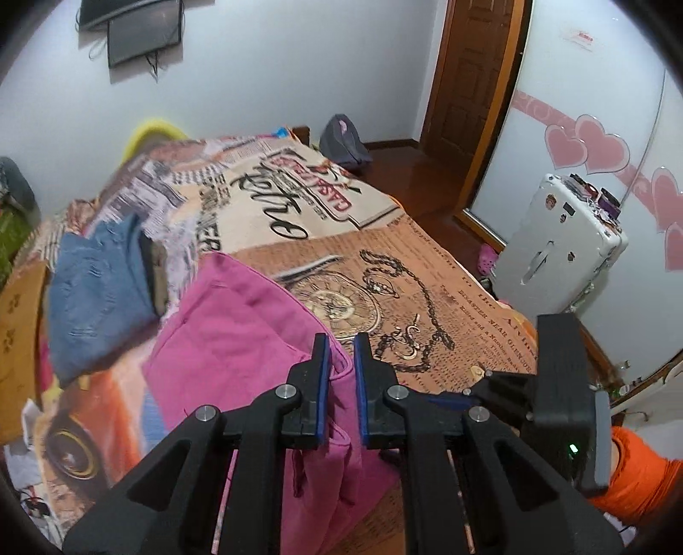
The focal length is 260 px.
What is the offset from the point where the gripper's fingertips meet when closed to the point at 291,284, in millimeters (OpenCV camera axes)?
(-68, -23, 218)

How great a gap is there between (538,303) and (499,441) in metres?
0.966

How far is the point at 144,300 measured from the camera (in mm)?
272

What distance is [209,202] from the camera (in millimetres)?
495

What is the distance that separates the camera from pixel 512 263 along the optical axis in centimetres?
87.1

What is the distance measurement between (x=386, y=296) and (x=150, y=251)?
0.403m

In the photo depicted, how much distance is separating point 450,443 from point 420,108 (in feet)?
8.070

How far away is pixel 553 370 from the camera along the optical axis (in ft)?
0.258

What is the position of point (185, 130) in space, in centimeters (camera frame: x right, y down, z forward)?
(-86.4, -79.7, 108.9)

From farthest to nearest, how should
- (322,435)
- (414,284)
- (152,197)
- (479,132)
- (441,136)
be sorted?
(441,136) > (479,132) > (152,197) > (414,284) > (322,435)

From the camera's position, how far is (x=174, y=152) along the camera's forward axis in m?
0.559

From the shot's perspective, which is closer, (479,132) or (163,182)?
(163,182)

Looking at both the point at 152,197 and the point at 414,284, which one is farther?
the point at 152,197

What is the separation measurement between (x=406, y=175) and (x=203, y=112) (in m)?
1.391

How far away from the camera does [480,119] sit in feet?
4.853

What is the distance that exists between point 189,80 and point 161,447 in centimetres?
154.4

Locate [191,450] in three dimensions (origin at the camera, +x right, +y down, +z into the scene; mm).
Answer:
(-39, 45, 48)

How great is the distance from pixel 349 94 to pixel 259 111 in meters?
0.654

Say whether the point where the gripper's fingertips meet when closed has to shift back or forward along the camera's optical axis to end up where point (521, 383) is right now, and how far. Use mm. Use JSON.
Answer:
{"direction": "forward", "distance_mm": 32}

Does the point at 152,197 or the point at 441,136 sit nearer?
the point at 152,197

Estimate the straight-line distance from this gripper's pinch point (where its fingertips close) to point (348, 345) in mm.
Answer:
135

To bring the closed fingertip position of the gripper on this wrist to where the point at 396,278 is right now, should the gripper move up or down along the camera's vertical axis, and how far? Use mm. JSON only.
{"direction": "up", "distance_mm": 30}

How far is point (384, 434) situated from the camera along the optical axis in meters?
0.063

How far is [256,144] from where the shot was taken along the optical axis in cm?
61.3

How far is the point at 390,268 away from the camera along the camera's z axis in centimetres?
40.7

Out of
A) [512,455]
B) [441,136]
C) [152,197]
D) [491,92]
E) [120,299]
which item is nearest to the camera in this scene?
[512,455]

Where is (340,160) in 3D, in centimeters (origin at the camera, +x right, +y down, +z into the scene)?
(-1.2, -69.3, 147.6)
